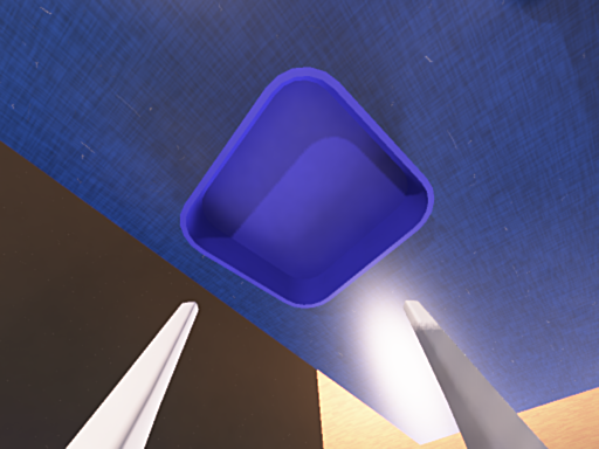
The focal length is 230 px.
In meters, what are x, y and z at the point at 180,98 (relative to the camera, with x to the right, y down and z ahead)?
(-0.114, -0.121, 0.226)

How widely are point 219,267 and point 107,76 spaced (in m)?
0.232

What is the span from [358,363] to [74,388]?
1.622ft

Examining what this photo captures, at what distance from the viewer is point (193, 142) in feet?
0.804

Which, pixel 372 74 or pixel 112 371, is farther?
pixel 112 371

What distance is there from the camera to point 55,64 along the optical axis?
211mm

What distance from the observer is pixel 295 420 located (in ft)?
2.414

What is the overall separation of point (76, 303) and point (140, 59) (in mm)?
504

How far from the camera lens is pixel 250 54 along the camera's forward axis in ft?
0.691

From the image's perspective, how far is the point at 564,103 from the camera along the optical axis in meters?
0.235

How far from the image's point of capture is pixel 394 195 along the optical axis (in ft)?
0.902

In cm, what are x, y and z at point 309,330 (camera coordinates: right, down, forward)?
(1.6, 17.5, 38.9)

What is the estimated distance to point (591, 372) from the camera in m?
0.465

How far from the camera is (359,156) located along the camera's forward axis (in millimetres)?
252

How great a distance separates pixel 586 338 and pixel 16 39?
85.8cm

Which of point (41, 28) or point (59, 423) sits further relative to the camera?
point (59, 423)

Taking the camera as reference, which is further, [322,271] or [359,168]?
[322,271]
